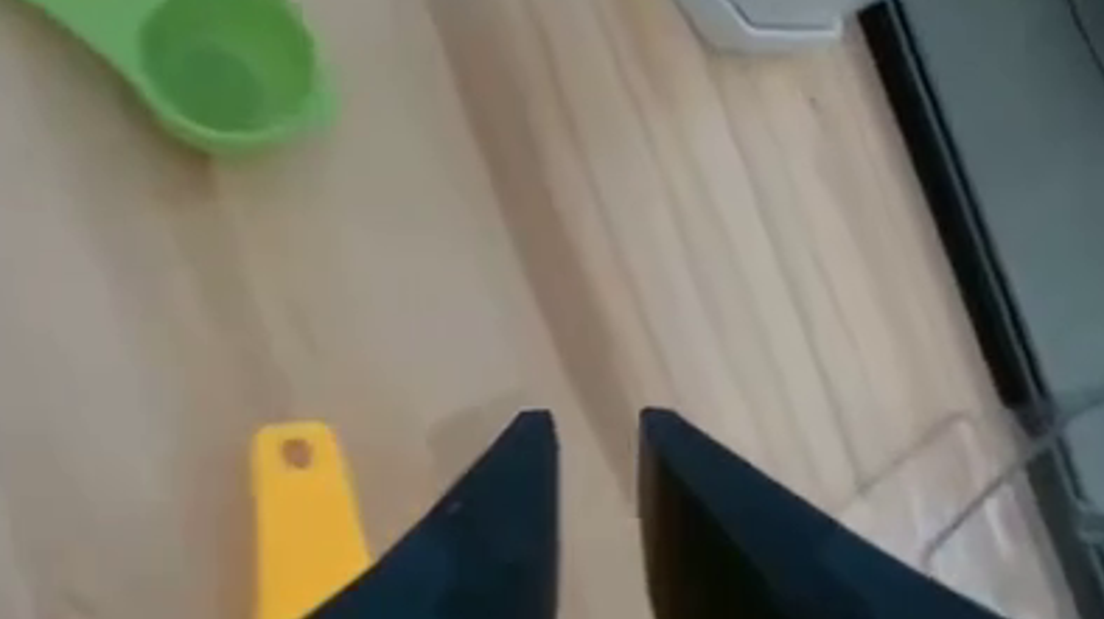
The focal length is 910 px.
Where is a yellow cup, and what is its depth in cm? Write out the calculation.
Location: (298, 519)
Edges: (254, 528), (363, 526)
Size in pixels = √((363 - 254)² + (528 - 526)²) = 109 px
Physical size ≈ 3.4 cm
Depth = focal length · physical size / size in pixels = 910 · 3.4 / 109 = 28.4 cm
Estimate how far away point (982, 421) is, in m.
0.511
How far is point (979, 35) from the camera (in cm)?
216.4
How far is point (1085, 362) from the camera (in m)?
2.088
